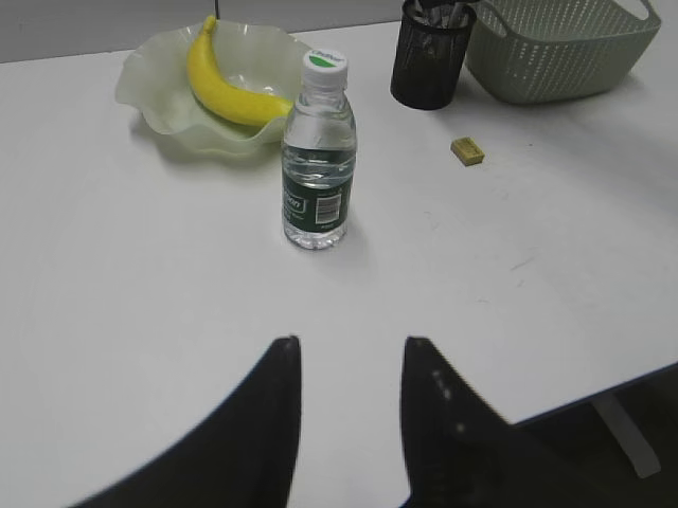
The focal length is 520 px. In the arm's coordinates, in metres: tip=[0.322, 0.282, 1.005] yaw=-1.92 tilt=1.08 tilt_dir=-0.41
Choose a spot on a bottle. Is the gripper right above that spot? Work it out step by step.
Bottle: pixel (319, 142)
Going straight down, the gripper lands: below the picture
Offset right in the picture ≈ -0.005 m
Offset up in the picture ≈ 0.245 m
Picture right, in the arm's axes = (cos(yaw), sin(yaw)) = (cos(-1.92), sin(-1.92)) = (-0.342, -0.940)
Picture up, in the arm's axes = (-sin(yaw), cos(yaw)) = (0.940, -0.342)
Move = offset right × picture right + offset up × picture up = -0.005 × (-0.342, -0.940) + 0.245 × (0.940, -0.342) = (0.232, -0.079) m
Target = tip + move = (0.322, 0.282) + (0.232, -0.079) = (0.554, 0.203) m
Distance to move = √(0.232² + (-0.079)²) = 0.245 m
Lined up (within 0.02 m)? 0.245 ≥ 0.02, so no
